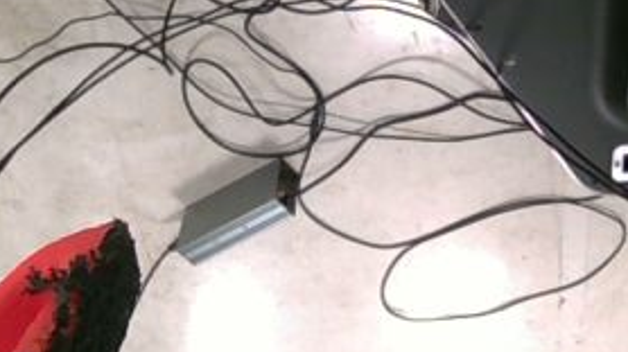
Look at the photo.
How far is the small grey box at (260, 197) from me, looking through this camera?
Its depth is about 137.4 cm.

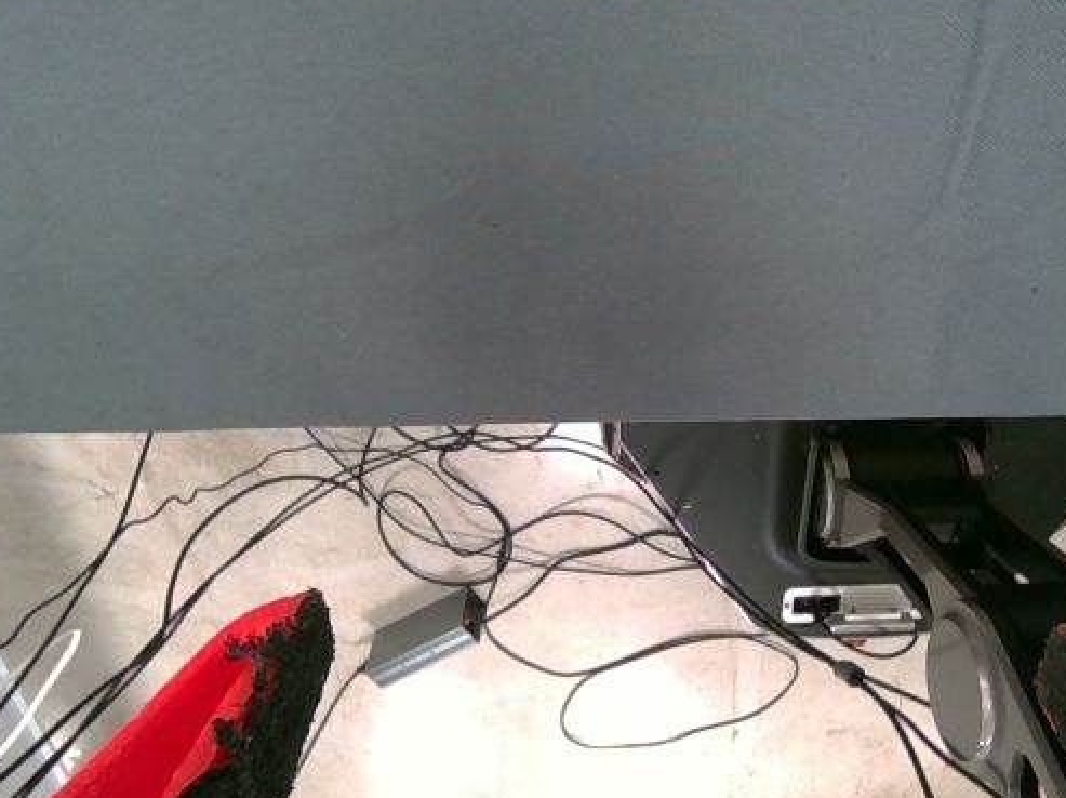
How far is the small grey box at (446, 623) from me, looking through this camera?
Its depth is about 137.3 cm.

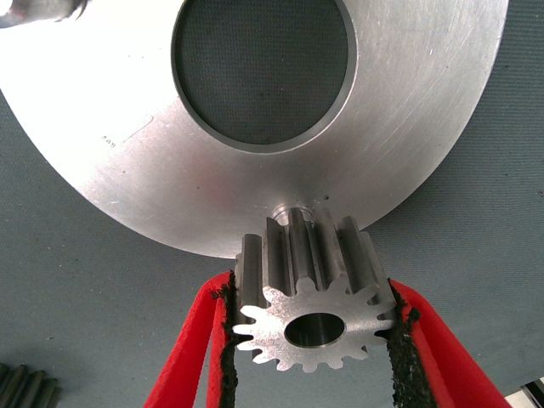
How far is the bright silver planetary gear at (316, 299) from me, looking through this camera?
Its depth is about 7.5 cm.

